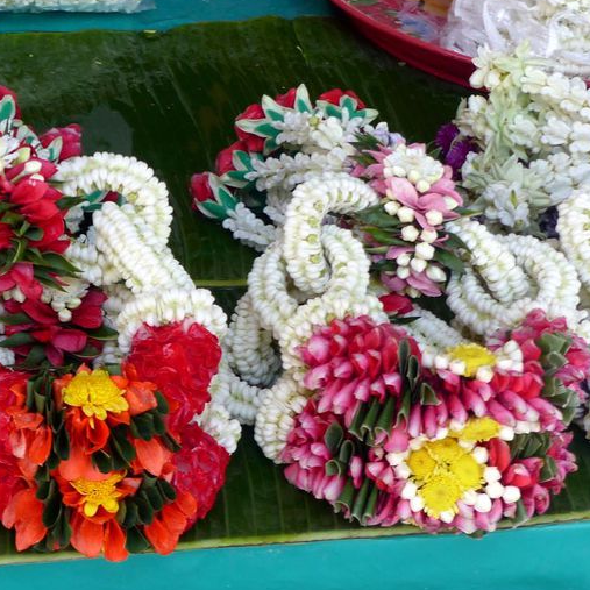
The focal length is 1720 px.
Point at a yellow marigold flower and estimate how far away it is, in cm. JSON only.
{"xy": [445, 474], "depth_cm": 73.9}
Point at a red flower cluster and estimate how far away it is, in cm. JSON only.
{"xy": [84, 488], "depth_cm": 70.5}
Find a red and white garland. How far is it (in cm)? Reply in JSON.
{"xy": [45, 332], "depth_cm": 77.3}
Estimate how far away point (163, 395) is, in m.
0.699
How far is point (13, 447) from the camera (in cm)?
69.6
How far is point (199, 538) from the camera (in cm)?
75.8
